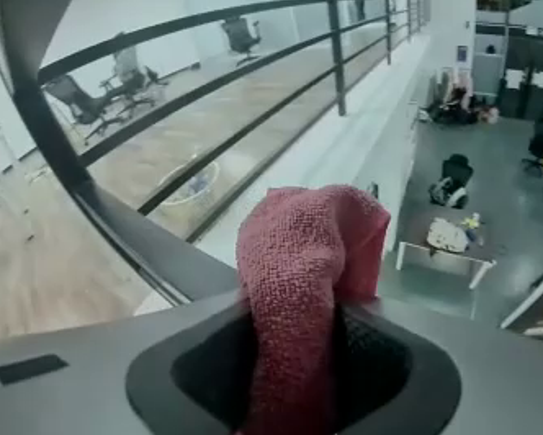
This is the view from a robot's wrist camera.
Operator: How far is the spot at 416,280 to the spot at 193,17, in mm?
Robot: Around 3835 millimetres.
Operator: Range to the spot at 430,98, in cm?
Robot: About 592.3 centimetres from the camera.
